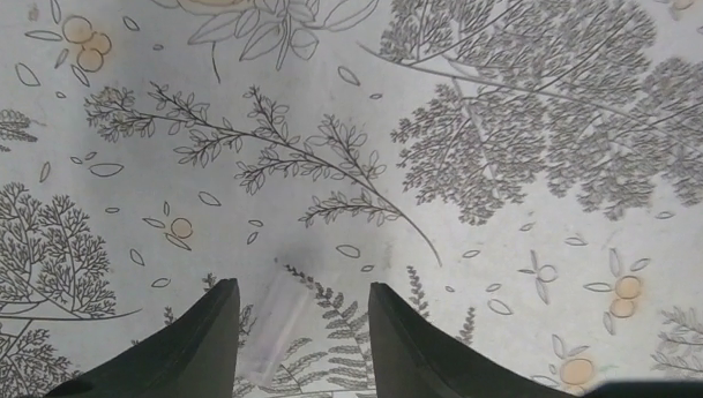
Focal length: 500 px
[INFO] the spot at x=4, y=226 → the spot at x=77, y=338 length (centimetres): 4.7
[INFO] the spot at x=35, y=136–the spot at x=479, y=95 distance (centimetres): 15.0
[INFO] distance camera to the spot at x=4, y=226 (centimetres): 16.2
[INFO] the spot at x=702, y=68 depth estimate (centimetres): 17.9
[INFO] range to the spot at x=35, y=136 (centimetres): 16.0
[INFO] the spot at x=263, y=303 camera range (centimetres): 17.5
